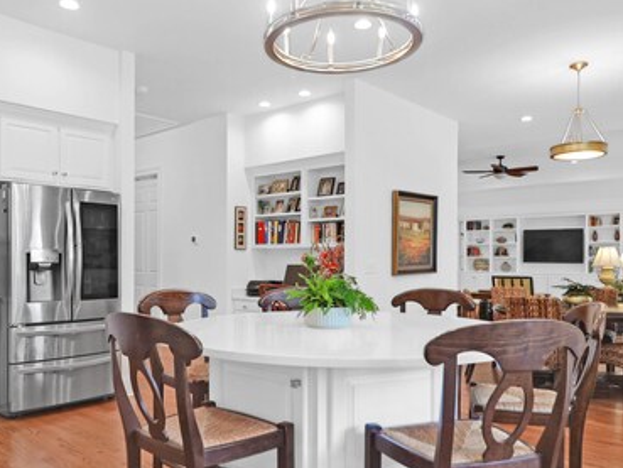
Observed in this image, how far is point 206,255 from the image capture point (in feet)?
22.1

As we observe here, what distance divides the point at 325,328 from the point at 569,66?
408 centimetres

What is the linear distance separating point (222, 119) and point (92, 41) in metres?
2.27

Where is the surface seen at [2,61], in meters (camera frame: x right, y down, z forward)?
(-2.19, -1.22, 4.06)

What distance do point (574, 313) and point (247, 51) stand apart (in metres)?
3.56

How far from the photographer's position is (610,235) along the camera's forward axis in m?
12.1

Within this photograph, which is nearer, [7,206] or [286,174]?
[7,206]

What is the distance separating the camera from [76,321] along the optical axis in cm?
431

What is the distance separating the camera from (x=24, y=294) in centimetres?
403

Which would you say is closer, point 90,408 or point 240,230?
point 90,408

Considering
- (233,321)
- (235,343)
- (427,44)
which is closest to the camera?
(235,343)

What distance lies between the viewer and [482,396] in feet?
7.48

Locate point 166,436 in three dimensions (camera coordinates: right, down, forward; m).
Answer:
(-0.46, 0.64, 1.77)

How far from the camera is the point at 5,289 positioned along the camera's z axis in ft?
13.1

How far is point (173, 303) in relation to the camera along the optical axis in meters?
3.11

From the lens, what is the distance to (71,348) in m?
4.27

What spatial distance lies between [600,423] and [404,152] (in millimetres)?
3219

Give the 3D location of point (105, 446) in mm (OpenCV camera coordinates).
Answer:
(-1262, 1303, 3413)

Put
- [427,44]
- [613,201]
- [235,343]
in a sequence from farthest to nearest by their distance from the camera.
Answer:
[613,201] → [427,44] → [235,343]

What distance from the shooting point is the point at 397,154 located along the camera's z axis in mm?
6109

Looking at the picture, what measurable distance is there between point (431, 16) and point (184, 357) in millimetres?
3494

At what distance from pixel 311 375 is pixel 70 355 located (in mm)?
3051

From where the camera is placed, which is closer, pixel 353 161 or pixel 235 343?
pixel 235 343
